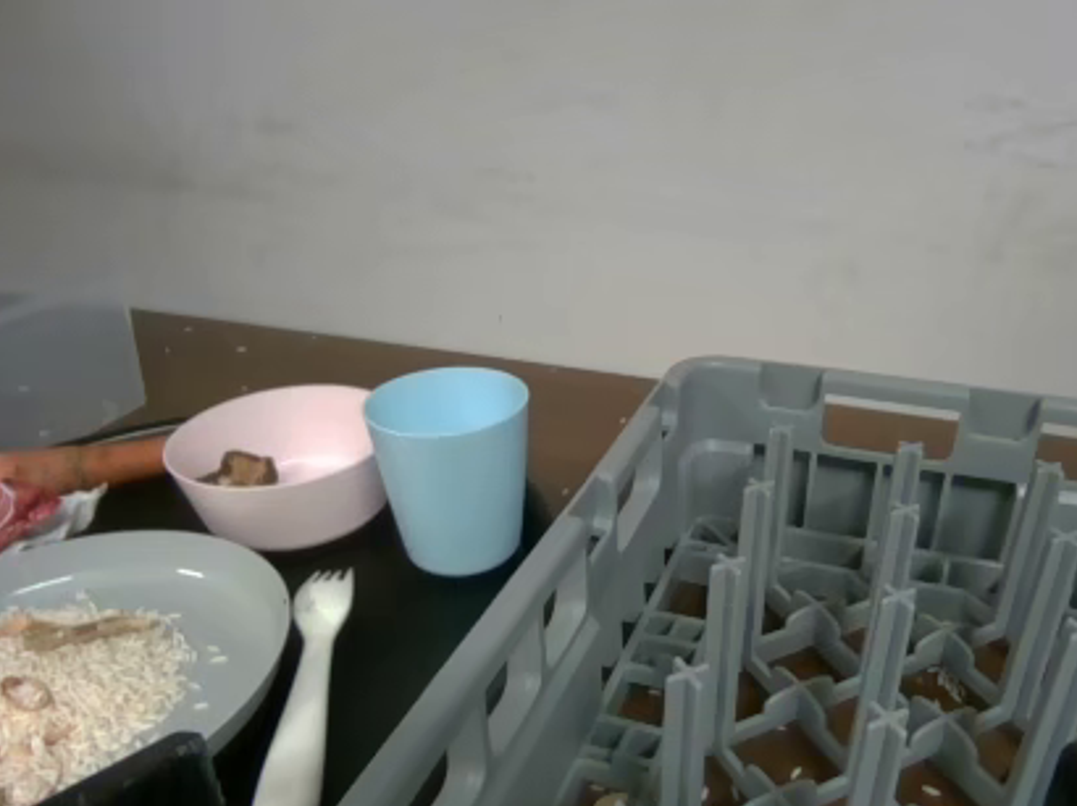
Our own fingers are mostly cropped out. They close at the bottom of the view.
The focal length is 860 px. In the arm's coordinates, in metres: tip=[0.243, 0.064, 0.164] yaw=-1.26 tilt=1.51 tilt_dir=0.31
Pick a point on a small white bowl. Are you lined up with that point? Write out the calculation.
Small white bowl: pixel (298, 424)
Where the gripper would land if lowered vertically: below the image
Gap right in the image ≈ -0.192 m
Gap up in the image ≈ 0.383 m
Image right, in the arm's axes = (cos(yaw), sin(yaw)) = (cos(-1.26), sin(-1.26)) = (0.306, -0.952)
Image up, in the arm's axes = (-sin(yaw), cos(yaw)) = (0.952, 0.306)
Move = gap right * image right + gap up * image up = -0.192 * (0.306, -0.952) + 0.383 * (0.952, 0.306) = (0.306, 0.300) m
Target = tip + move = (0.243, 0.064) + (0.306, 0.300) = (0.549, 0.364) m
Distance to move = sqrt(0.306^2 + 0.300^2) = 0.429 m
Lined up (within 0.02 m)? 0.429 >= 0.02, so no
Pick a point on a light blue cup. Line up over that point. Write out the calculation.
Light blue cup: pixel (450, 410)
Where the gripper would land if lowered vertically: below the image
Gap right in the image ≈ -0.090 m
Gap up in the image ≈ 0.331 m
Image right, in the arm's axes = (cos(yaw), sin(yaw)) = (cos(-1.26), sin(-1.26)) = (0.306, -0.952)
Image up, in the arm's axes = (-sin(yaw), cos(yaw)) = (0.952, 0.306)
Move = gap right * image right + gap up * image up = -0.090 * (0.306, -0.952) + 0.331 * (0.952, 0.306) = (0.288, 0.187) m
Target = tip + move = (0.243, 0.064) + (0.288, 0.187) = (0.531, 0.251) m
Distance to move = sqrt(0.288^2 + 0.187^2) = 0.343 m
Lined up before the move (within 0.02 m)? 0.343 >= 0.02, so no
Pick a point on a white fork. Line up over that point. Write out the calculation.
White fork: pixel (292, 775)
Where the gripper would land if lowered vertically: below the image
Gap right in the image ≈ -0.118 m
Gap up in the image ≈ 0.149 m
Image right, in the arm's axes = (cos(yaw), sin(yaw)) = (cos(-1.26), sin(-1.26)) = (0.306, -0.952)
Image up, in the arm's axes = (-sin(yaw), cos(yaw)) = (0.952, 0.306)
Move = gap right * image right + gap up * image up = -0.118 * (0.306, -0.952) + 0.149 * (0.952, 0.306) = (0.106, 0.158) m
Target = tip + move = (0.243, 0.064) + (0.106, 0.158) = (0.349, 0.222) m
Distance to move = sqrt(0.106^2 + 0.158^2) = 0.190 m
Lined up before the move (within 0.02 m)? 0.190 >= 0.02, so no
